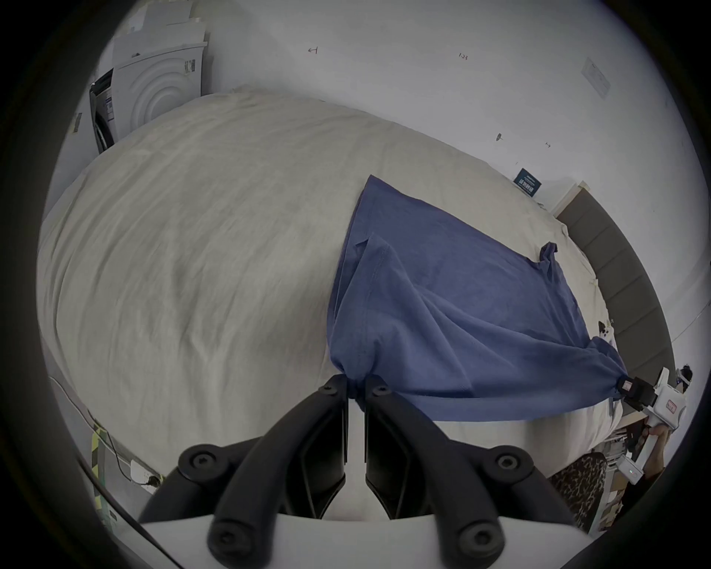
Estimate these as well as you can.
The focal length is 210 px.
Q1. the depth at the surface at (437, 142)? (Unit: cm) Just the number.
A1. 71.7

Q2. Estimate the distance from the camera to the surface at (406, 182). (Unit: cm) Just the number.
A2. 36.6

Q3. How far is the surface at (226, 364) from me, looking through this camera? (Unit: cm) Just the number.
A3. 14.3

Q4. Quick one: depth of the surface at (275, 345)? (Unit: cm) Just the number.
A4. 16.5

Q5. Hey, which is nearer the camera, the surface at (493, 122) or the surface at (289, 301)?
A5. surface at (289, 301)

